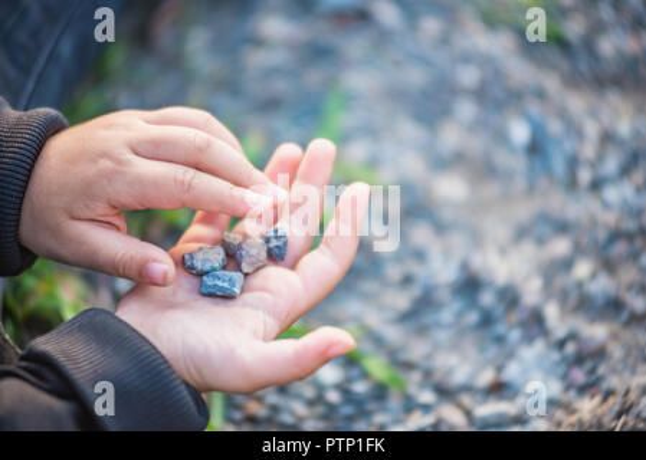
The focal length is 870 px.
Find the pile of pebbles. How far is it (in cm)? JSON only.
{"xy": [243, 258], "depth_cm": 37.6}
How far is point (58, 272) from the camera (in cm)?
48.3
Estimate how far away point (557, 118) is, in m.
0.563
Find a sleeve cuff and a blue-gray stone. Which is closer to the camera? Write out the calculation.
Sleeve cuff: at (118, 368), depth: about 32.6 cm
Blue-gray stone: at (222, 283), depth: about 35.9 cm
Comparison: 32.6 < 35.9
Answer: sleeve cuff
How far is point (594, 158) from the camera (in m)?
0.546
